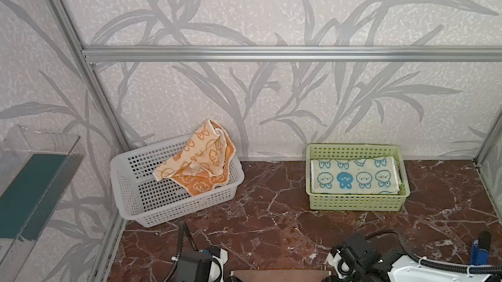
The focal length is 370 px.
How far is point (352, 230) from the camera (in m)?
1.071
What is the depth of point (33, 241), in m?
0.649
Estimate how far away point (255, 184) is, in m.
1.183
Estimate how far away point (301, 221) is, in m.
1.093
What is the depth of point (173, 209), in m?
1.028
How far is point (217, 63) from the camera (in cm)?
102.3
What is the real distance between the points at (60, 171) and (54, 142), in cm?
23.5
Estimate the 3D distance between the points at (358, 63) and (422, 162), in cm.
43.7
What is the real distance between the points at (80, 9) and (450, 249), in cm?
115.0
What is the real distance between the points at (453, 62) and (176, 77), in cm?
78.3
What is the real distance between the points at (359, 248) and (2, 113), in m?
0.767
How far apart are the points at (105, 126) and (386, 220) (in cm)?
90.5
